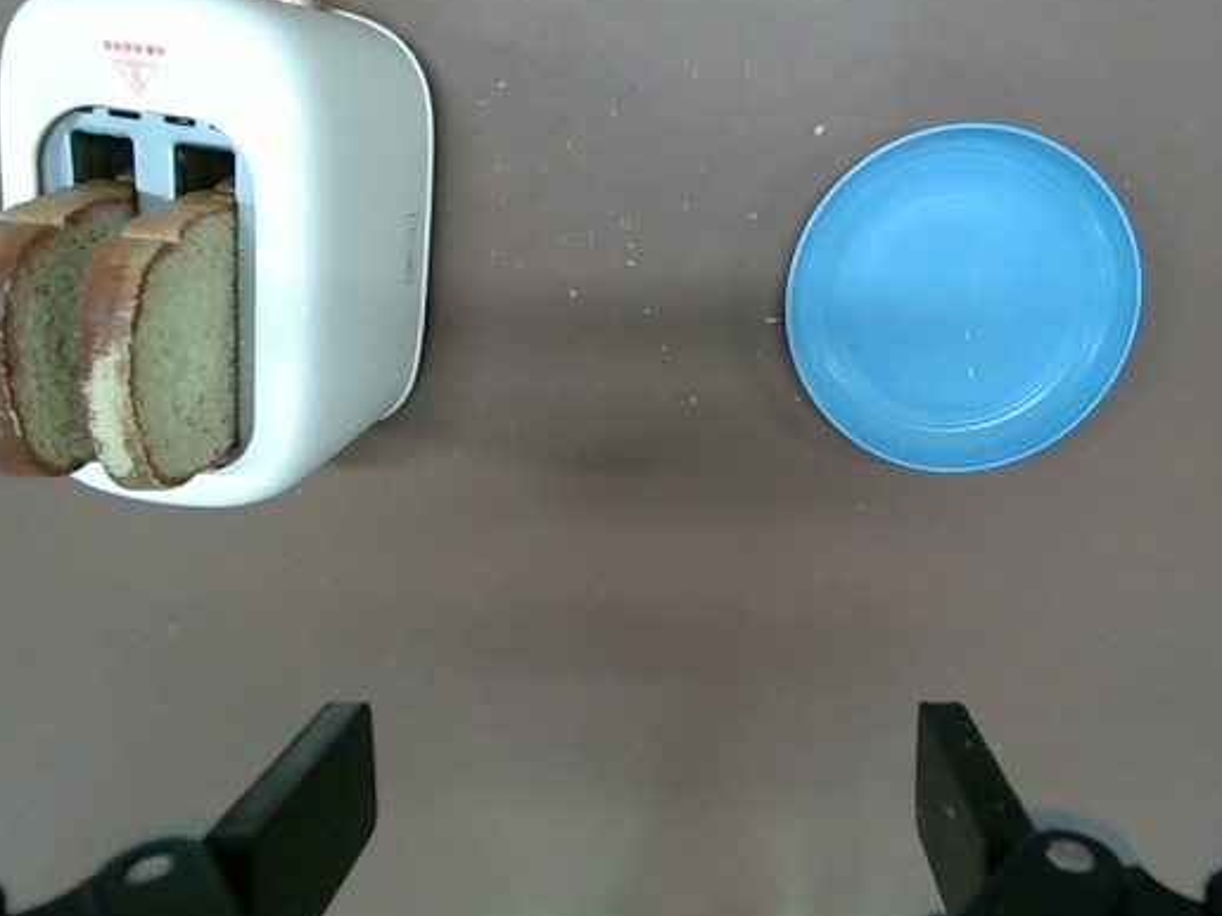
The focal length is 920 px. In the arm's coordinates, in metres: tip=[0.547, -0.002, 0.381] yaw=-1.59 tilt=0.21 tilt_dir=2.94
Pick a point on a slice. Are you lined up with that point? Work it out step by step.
Slice: pixel (17, 266)
Where the gripper would land: (714, 284)
Gap right in the picture: about -0.233 m
Gap up in the picture: about 0.057 m
Picture right, in the arm's axes = (cos(yaw), sin(yaw)) = (cos(-1.59), sin(-1.59)) = (-0.019, -1.000)
Picture up, in the arm's axes = (-sin(yaw), cos(yaw)) = (1.000, -0.019)
Move = gap right * picture right + gap up * picture up = -0.233 * (-0.019, -1.000) + 0.057 * (1.000, -0.019) = (0.061, 0.232) m
Target = tip + move = (0.547, -0.002) + (0.061, 0.232) = (0.608, 0.230) m
Distance to move = sqrt(0.061^2 + 0.232^2) = 0.240 m
Lined up (within 0.02 m)? 0.240 >= 0.02, so no
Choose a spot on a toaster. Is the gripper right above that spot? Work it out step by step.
Toaster: pixel (174, 79)
Where the gripper would land: (714, 284)
Gap right in the picture: about -0.205 m
Gap up in the picture: about 0.118 m
Picture right, in the arm's axes = (cos(yaw), sin(yaw)) = (cos(-1.59), sin(-1.59)) = (-0.019, -1.000)
Picture up, in the arm's axes = (-sin(yaw), cos(yaw)) = (1.000, -0.019)
Move = gap right * picture right + gap up * picture up = -0.205 * (-0.019, -1.000) + 0.118 * (1.000, -0.019) = (0.122, 0.203) m
Target = tip + move = (0.547, -0.002) + (0.122, 0.203) = (0.669, 0.201) m
Distance to move = sqrt(0.122^2 + 0.203^2) = 0.237 m
Lined up (within 0.02 m)? 0.237 >= 0.02, so no
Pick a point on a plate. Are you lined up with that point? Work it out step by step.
Plate: pixel (966, 274)
Where the gripper would land: (714, 284)
Gap right in the picture: about 0.146 m
Gap up in the picture: about 0.006 m
Picture right, in the arm's axes = (cos(yaw), sin(yaw)) = (cos(-1.59), sin(-1.59)) = (-0.019, -1.000)
Picture up, in the arm's axes = (-sin(yaw), cos(yaw)) = (1.000, -0.019)
Move = gap right * picture right + gap up * picture up = 0.146 * (-0.019, -1.000) + 0.006 * (1.000, -0.019) = (0.003, -0.146) m
Target = tip + move = (0.547, -0.002) + (0.003, -0.146) = (0.550, -0.148) m
Distance to move = sqrt(0.003^2 + (-0.146)^2) = 0.146 m
Lined up (within 0.02 m)? 0.146 >= 0.02, so no
